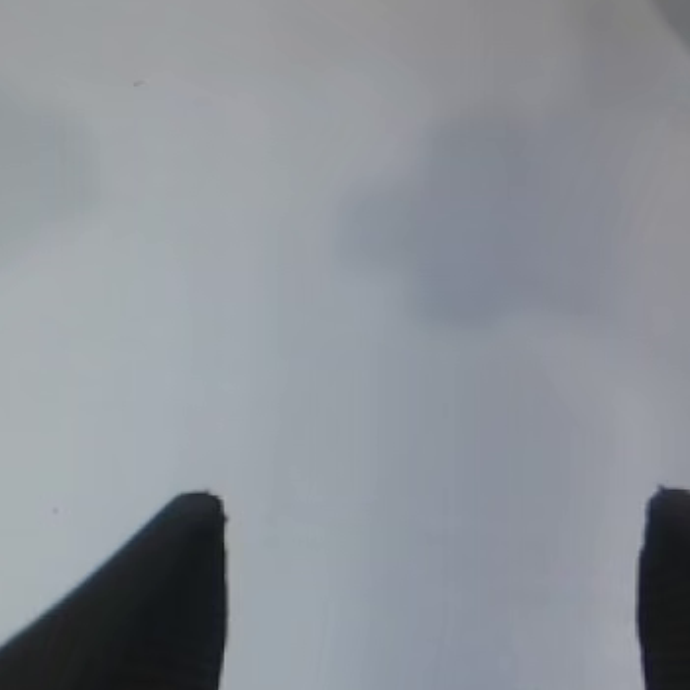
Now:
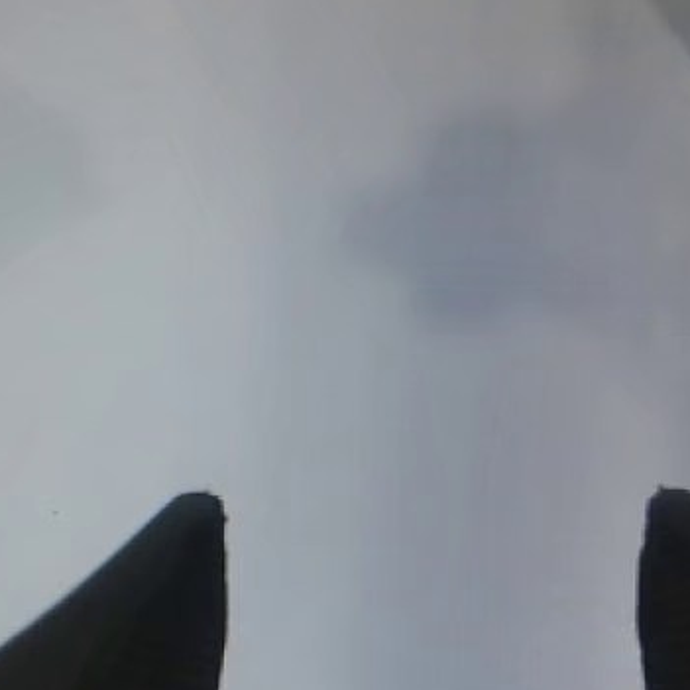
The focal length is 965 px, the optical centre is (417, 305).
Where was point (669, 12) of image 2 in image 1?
[669, 11]
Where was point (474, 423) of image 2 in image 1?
[474, 423]
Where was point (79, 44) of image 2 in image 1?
[77, 43]
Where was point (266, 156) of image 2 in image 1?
[264, 155]
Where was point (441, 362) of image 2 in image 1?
[440, 362]
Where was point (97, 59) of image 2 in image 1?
[95, 59]
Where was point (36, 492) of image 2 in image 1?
[34, 492]
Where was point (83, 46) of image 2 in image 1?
[81, 45]
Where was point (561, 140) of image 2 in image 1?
[560, 139]
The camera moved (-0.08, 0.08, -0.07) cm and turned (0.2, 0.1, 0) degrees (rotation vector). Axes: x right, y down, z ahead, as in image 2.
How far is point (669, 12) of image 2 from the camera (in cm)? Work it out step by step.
Match in image 1: (669, 11)
Lens distortion: small
With the camera's turn undone = (669, 11) rotated by (-0.2, -0.1, 0) degrees = (667, 15)
Shift in y = 15 - 12 = 3 px, too small to triangulate
Estimated depth ≈ 30.7 cm
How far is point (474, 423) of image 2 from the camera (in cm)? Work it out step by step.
Match in image 1: (474, 423)
Lens distortion: small
With the camera's turn undone = (474, 423) rotated by (-0.2, -0.1, 0) degrees = (472, 426)
Shift in y = 426 - 423 = 3 px, too small to triangulate
Estimated depth ≈ 28.8 cm
